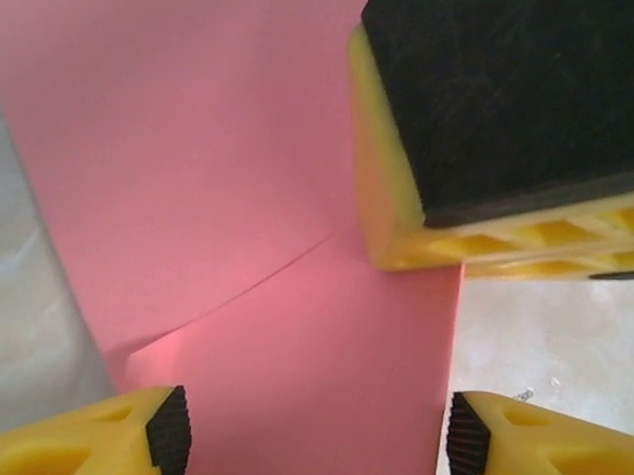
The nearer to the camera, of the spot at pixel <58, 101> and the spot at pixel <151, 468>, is the spot at pixel <151, 468>.
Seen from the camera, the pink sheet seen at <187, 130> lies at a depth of 14.3 cm.
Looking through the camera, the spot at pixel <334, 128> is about 15.3 cm away.
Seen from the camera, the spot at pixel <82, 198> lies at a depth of 13.1 cm.
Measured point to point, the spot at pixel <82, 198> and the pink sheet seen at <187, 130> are 3.2 cm apart.
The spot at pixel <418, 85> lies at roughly 6.9 cm from the camera.
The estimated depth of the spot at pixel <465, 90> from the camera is 6.3 cm.
